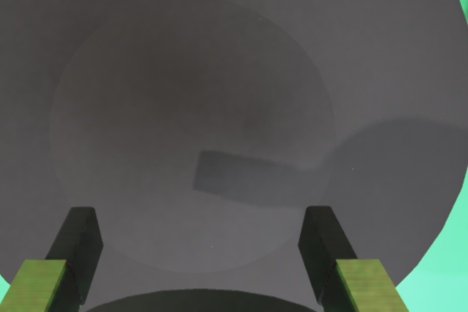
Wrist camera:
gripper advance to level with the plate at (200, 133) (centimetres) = 5.7
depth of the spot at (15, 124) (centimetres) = 16.9
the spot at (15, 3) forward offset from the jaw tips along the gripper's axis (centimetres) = 6.9
